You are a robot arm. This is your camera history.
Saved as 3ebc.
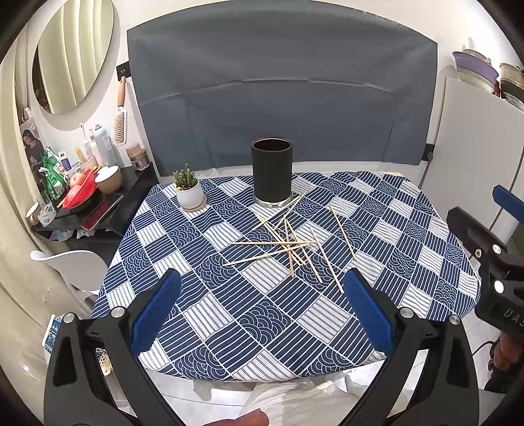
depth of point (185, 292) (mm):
362
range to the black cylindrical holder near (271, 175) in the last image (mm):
497
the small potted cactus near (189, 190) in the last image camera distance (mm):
510
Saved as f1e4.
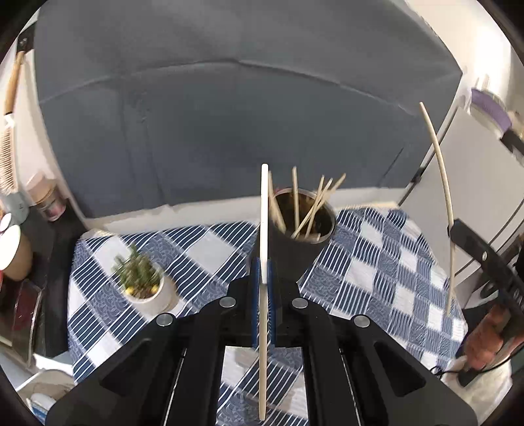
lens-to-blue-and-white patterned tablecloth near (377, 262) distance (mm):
441
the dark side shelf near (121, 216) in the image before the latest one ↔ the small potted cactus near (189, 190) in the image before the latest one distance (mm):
242
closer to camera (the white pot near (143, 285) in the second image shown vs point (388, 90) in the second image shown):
white pot near (143, 285) in the second image shown
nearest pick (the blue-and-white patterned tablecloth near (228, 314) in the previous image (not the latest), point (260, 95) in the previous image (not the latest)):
blue-and-white patterned tablecloth near (228, 314) in the previous image (not the latest)
